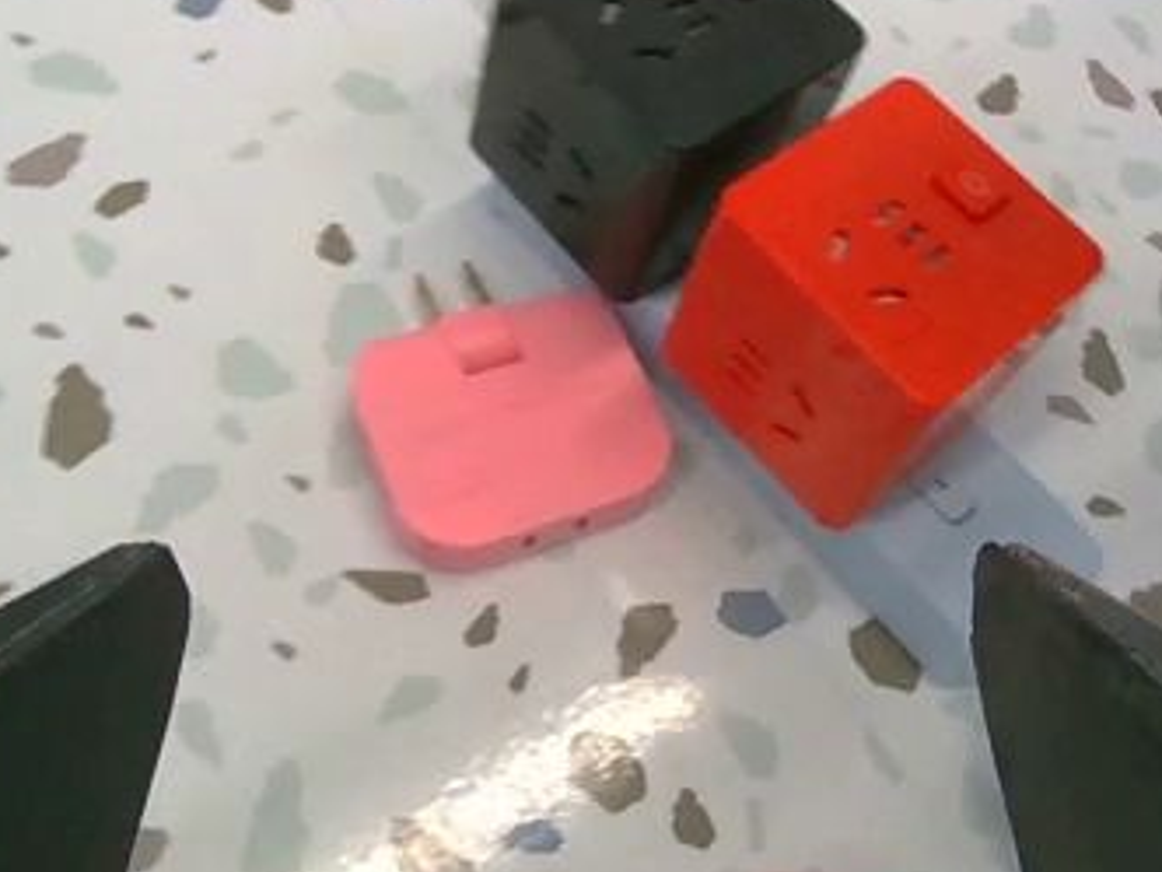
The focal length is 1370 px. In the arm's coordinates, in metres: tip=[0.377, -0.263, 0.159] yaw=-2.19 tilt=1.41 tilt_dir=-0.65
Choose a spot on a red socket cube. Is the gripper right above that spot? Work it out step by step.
Red socket cube: pixel (880, 292)
Where the gripper would land: (468, 866)
Gap right in the image ≈ 0.065 m
Gap up in the image ≈ 0.088 m
Image right, in the arm's axes = (cos(yaw), sin(yaw)) = (cos(-2.19), sin(-2.19)) = (-0.580, -0.814)
Image up, in the arm's axes = (-sin(yaw), cos(yaw)) = (0.814, -0.580)
Move = gap right * image right + gap up * image up = 0.065 * (-0.580, -0.814) + 0.088 * (0.814, -0.580) = (0.034, -0.104) m
Goal = tip + move = (0.377, -0.263) + (0.034, -0.104) = (0.411, -0.367) m
Distance to move = sqrt(0.034^2 + (-0.104)^2) = 0.109 m
Lined up (within 0.02 m)? 0.109 >= 0.02, so no
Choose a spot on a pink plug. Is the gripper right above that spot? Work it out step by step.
Pink plug: pixel (509, 425)
Where the gripper would land: (468, 866)
Gap right in the image ≈ 0.002 m
Gap up in the image ≈ 0.090 m
Image right, in the arm's axes = (cos(yaw), sin(yaw)) = (cos(-2.19), sin(-2.19)) = (-0.580, -0.814)
Image up, in the arm's axes = (-sin(yaw), cos(yaw)) = (0.814, -0.580)
Move = gap right * image right + gap up * image up = 0.002 * (-0.580, -0.814) + 0.090 * (0.814, -0.580) = (0.072, -0.054) m
Goal = tip + move = (0.377, -0.263) + (0.072, -0.054) = (0.449, -0.317) m
Distance to move = sqrt(0.072^2 + (-0.054)^2) = 0.090 m
Lined up (within 0.02 m)? 0.090 >= 0.02, so no
